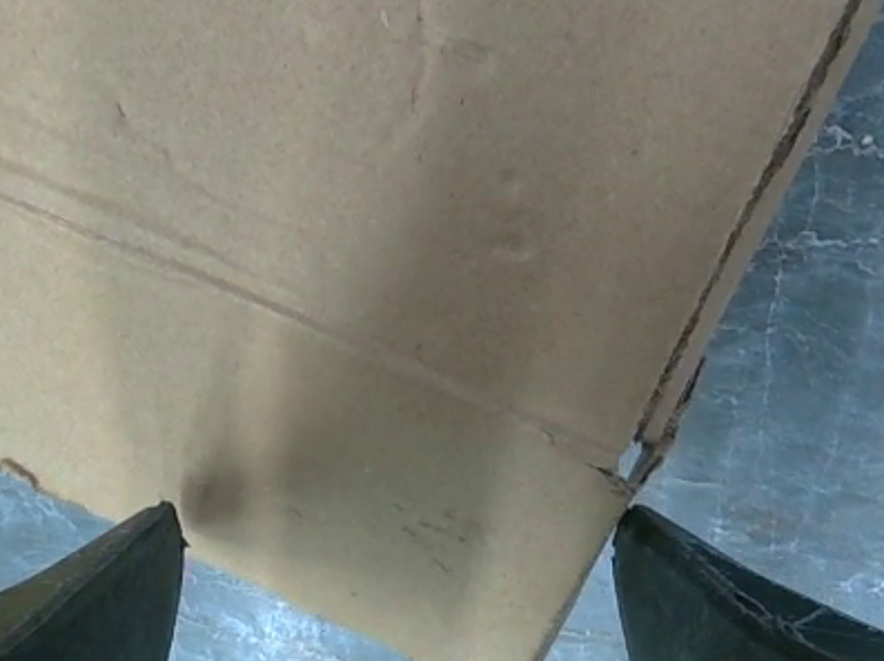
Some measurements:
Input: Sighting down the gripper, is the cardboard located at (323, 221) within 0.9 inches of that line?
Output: No.
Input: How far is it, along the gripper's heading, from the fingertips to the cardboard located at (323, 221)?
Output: 2.1 centimetres forward.
